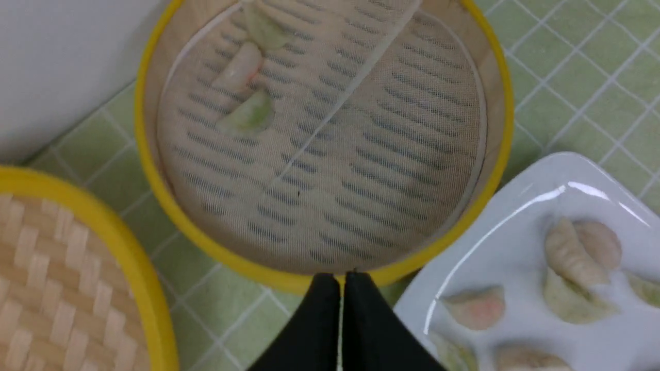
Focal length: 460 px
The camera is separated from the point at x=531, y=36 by 434mm.
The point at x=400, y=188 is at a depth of 346mm.
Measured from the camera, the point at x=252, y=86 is 363mm away.
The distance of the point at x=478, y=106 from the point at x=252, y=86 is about 176mm.
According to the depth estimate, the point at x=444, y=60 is 375mm from the camera.
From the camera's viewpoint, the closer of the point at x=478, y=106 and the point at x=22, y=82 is the point at x=22, y=82.
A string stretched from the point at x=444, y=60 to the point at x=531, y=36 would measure 117mm.
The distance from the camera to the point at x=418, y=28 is 382mm.
